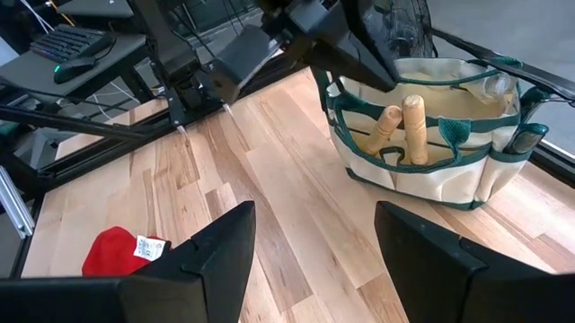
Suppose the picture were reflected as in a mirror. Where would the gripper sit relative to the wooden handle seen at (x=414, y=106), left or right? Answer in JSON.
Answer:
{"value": "right"}
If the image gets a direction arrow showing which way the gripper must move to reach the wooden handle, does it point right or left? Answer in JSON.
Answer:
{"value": "right"}
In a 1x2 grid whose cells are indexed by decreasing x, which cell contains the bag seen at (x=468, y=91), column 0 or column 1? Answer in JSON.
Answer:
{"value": "column 0"}
